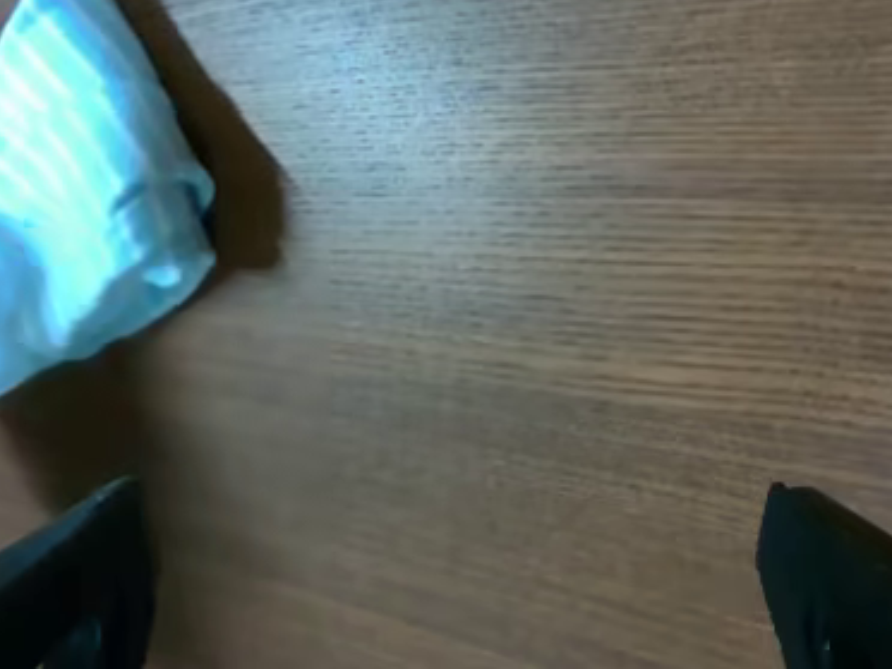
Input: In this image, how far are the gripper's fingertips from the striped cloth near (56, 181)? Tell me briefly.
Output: 205 mm.
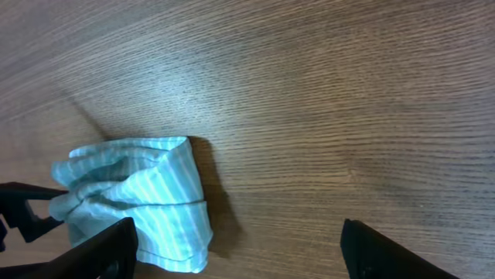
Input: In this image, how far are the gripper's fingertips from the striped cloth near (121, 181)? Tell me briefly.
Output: 155 mm.
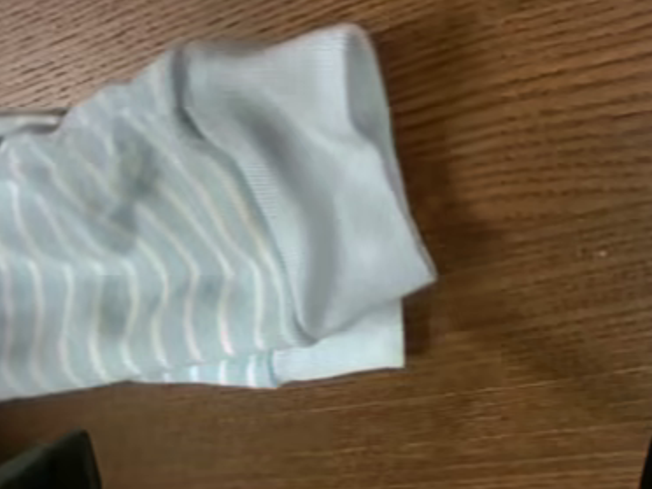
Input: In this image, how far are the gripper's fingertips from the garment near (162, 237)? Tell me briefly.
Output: 98 mm.
